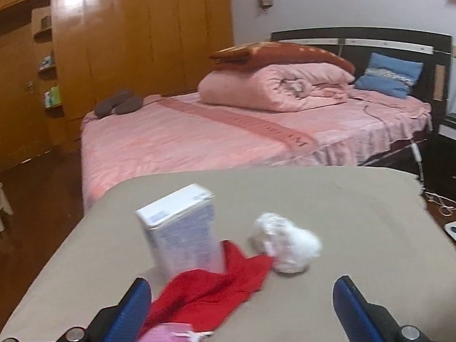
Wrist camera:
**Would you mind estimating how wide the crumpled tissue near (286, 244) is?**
It measures about 4.7 cm.

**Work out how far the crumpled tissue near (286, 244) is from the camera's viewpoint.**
24.7 cm or so.

